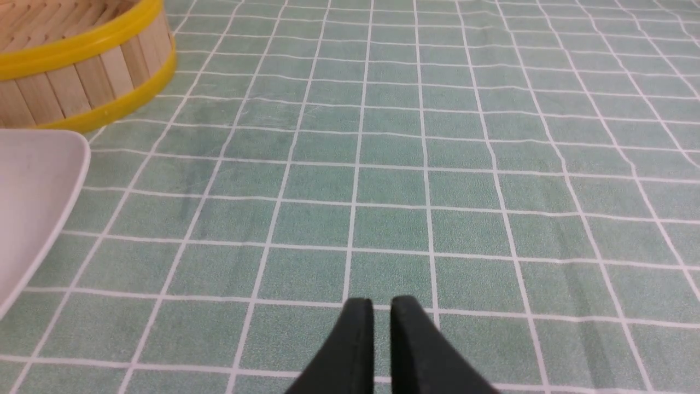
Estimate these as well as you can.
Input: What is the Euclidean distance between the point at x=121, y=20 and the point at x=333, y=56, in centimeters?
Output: I get 18.7cm.
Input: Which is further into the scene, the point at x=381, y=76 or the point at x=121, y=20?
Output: The point at x=381, y=76, by depth.
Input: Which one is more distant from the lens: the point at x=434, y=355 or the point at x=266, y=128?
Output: Looks like the point at x=266, y=128.
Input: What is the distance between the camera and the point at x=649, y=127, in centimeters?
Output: 39.6cm.
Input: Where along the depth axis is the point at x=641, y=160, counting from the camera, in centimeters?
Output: 36.5cm from the camera.
